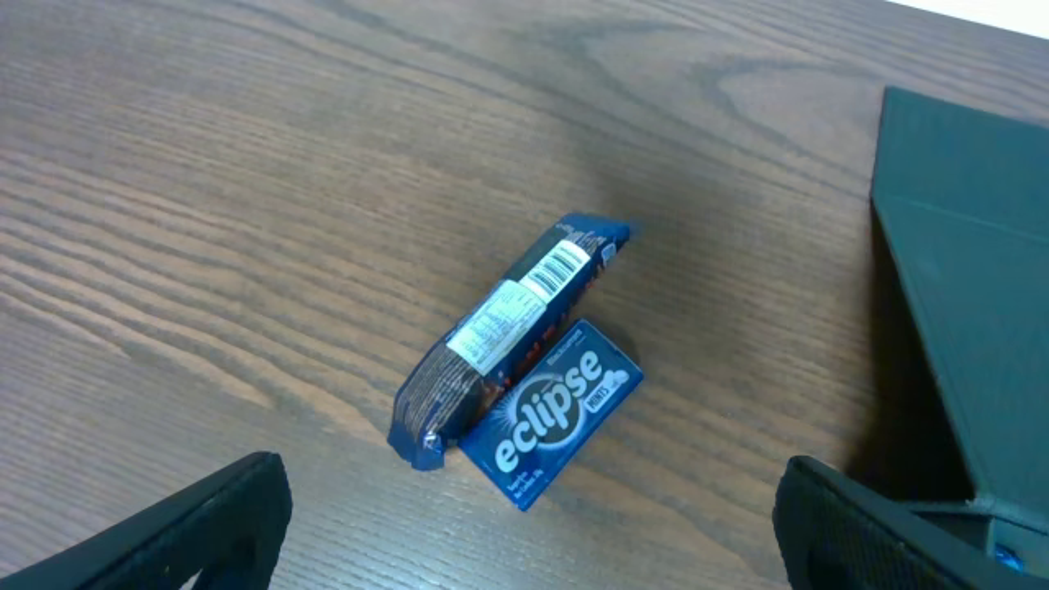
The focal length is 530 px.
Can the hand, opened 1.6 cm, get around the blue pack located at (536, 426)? no
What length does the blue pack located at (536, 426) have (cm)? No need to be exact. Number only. 8
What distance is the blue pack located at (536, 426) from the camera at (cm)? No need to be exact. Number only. 22
